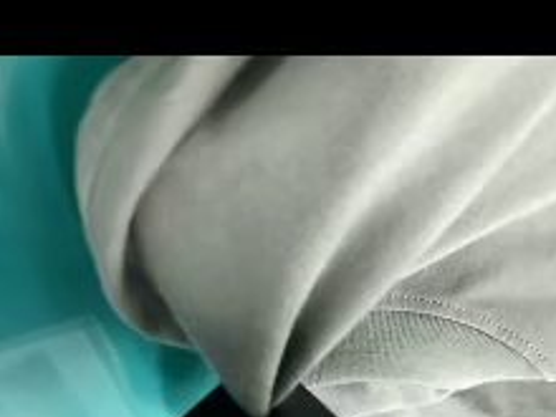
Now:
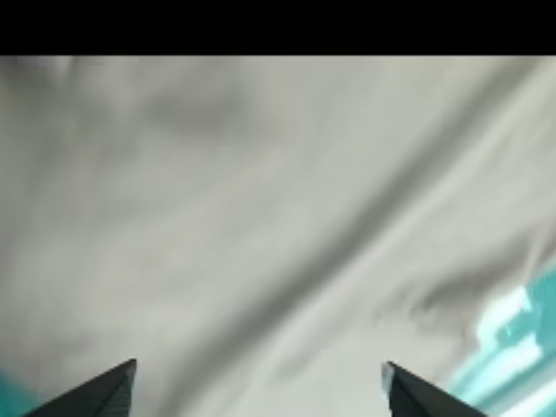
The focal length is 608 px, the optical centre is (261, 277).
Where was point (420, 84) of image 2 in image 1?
out of view
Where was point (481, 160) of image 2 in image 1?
out of view
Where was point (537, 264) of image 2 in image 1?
out of view
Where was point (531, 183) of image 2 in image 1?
out of view
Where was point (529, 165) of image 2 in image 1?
out of view
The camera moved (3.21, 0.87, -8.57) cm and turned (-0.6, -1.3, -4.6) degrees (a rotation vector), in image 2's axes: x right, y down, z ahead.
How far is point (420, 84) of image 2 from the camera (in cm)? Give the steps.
Match in image 1: out of view, so can't triangulate
Depth by eye ~ 29.7 cm
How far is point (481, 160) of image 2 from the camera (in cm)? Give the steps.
Match in image 1: out of view, so can't triangulate
Depth by eye ~ 35.2 cm
